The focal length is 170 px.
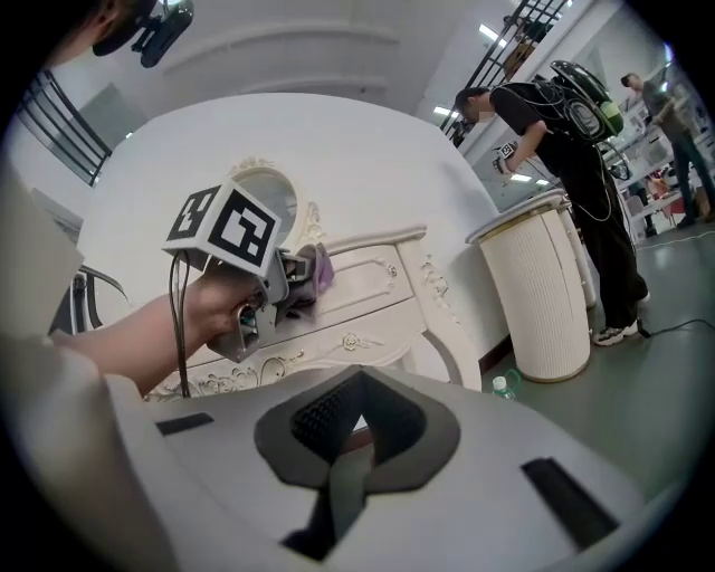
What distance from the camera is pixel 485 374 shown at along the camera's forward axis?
29.48 inches

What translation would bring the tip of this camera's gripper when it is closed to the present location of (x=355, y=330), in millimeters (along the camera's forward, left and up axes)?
(173, 3, -23)

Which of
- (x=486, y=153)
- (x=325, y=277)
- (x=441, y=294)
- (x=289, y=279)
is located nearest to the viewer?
(x=289, y=279)

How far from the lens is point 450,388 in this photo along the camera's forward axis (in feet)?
0.239

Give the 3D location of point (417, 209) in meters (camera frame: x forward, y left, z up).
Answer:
(0.895, -0.318, 0.432)

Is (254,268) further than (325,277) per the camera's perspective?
No

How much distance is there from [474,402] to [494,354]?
3.662 feet

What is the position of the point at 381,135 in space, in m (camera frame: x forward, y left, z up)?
(0.997, -0.145, 1.093)

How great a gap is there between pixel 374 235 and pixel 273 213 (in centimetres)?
20.4

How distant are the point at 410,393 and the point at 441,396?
1.5cm

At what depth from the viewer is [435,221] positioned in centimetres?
90.8

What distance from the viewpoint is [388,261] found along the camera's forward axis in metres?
0.323

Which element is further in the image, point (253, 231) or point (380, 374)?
point (253, 231)

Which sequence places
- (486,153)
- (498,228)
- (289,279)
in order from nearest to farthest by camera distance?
(289,279), (498,228), (486,153)

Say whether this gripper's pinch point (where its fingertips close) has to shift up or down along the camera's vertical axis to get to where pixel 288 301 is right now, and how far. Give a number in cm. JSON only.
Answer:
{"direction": "up", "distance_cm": 3.2}

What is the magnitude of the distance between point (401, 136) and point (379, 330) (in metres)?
1.474

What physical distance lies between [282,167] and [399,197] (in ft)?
2.208

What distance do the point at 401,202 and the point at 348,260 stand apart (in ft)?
2.469

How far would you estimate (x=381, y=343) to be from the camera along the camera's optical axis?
0.913 feet

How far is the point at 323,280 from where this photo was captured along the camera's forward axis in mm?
260

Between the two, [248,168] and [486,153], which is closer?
[248,168]

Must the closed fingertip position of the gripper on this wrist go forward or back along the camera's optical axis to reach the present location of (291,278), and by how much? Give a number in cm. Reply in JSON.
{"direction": "forward", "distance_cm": 9.9}

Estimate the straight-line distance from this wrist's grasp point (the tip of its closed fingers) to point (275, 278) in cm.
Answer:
10.9

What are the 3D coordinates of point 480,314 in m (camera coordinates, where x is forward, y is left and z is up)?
(0.858, -0.693, -0.172)

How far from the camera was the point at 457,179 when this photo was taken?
1065 mm

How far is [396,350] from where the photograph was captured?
0.283 m

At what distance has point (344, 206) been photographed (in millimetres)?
793
